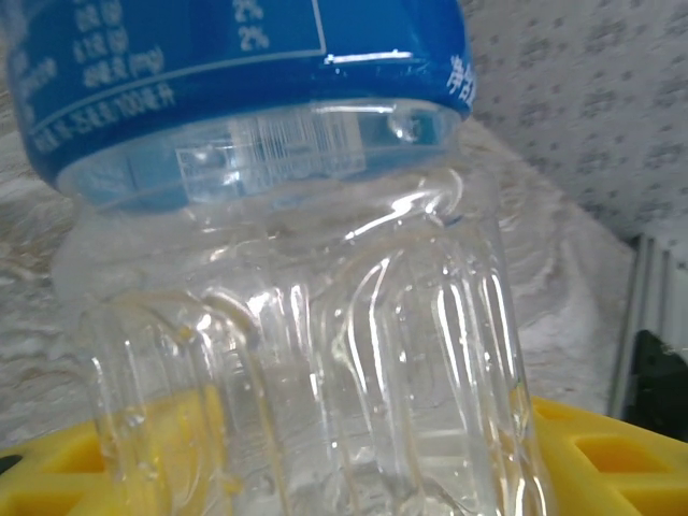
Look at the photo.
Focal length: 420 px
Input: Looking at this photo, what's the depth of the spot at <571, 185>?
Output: 66.8 cm.
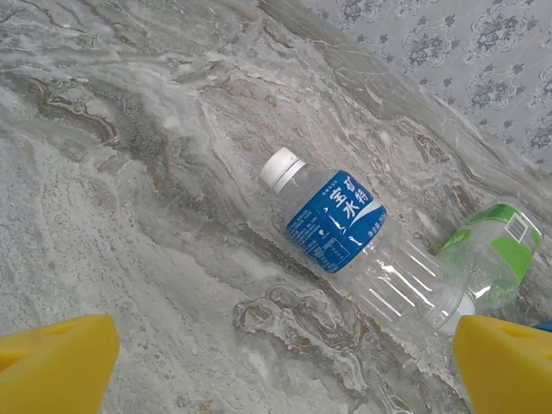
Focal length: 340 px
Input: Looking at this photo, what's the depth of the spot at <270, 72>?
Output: 36.3 cm.
